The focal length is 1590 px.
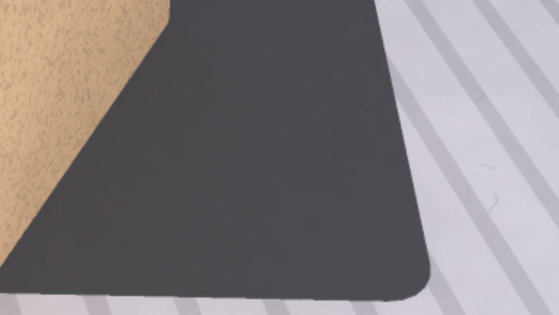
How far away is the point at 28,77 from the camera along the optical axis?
0.43m

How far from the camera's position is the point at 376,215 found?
0.48 m

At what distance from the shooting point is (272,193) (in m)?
0.48

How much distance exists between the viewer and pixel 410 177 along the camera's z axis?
1.624 feet

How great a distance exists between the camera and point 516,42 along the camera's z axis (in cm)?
55.6

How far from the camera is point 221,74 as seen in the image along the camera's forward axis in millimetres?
525
